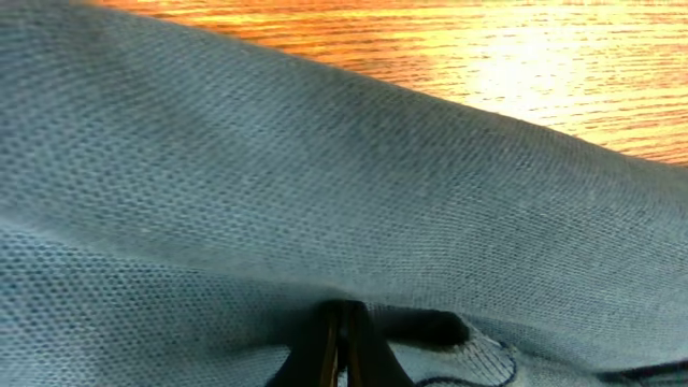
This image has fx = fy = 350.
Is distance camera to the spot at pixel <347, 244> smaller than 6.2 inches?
Yes.
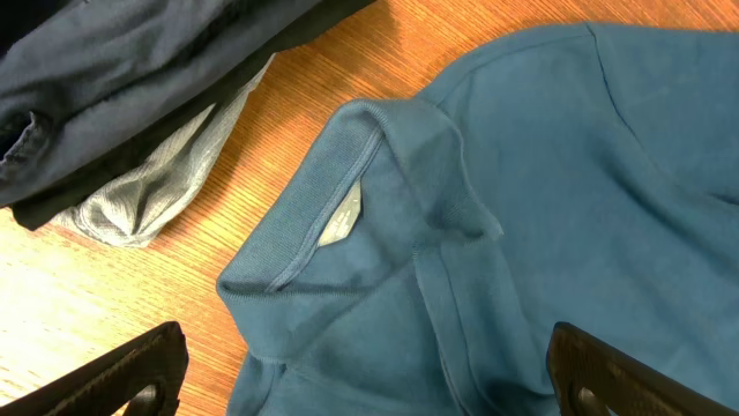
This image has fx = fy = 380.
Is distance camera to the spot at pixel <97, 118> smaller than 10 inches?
Yes.
